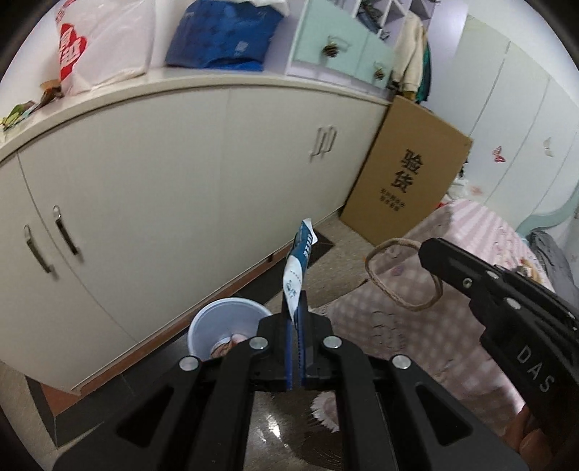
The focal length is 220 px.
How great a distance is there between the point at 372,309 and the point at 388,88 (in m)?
1.24

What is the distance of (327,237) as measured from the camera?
1.23 metres

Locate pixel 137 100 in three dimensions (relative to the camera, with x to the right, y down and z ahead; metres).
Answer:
(-0.219, -0.203, 0.212)

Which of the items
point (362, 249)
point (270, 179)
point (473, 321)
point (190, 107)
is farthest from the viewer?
point (362, 249)

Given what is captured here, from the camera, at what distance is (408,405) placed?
0.146 ft

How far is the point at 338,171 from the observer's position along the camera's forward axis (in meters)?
0.95

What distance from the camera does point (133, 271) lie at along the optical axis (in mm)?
407

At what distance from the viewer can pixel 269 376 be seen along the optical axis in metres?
0.07

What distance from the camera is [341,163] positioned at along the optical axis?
91.9cm

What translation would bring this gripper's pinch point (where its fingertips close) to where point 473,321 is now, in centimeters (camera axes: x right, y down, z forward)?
(18.6, 4.6, 3.0)

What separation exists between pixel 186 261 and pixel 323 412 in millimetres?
491

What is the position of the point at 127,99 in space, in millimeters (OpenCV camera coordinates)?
(-229, -199, 199)

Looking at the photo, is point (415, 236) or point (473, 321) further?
point (415, 236)

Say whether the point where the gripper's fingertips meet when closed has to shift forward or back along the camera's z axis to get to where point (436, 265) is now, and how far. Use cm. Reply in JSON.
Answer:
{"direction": "back", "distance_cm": 3.0}

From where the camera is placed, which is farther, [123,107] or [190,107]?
[190,107]

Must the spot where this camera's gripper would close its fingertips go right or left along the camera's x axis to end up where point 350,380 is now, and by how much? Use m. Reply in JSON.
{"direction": "right", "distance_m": 0.019}

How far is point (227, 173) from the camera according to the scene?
1.542 ft

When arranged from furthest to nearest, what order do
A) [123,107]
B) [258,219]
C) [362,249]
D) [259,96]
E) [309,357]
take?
[362,249], [258,219], [259,96], [123,107], [309,357]

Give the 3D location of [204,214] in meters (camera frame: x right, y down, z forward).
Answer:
(-0.206, -0.066, 0.501)

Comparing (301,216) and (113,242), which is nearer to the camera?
(113,242)

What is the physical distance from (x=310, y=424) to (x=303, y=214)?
84.5 cm

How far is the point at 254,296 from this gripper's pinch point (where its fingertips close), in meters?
0.81

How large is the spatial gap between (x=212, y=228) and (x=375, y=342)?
46.3cm

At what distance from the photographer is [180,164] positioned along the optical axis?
0.36 m

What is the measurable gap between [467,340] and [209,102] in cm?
49.7

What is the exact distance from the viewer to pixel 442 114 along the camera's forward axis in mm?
1143

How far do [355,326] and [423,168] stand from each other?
91.3 cm
